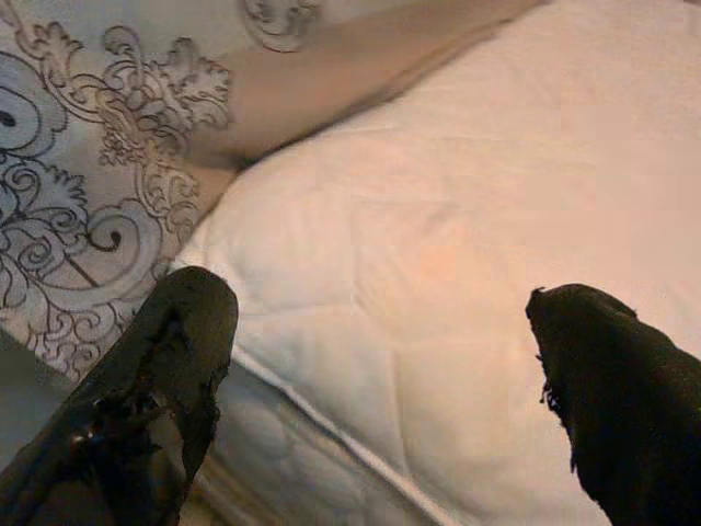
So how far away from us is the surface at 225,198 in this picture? 36.7 cm.
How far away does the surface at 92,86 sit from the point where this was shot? 25.1 cm.
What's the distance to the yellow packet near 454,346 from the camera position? I'd need a view that shows the yellow packet, and this one doesn't.
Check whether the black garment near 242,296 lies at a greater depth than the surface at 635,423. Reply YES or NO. I can't tell, because I don't see any black garment.
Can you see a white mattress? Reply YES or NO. YES.
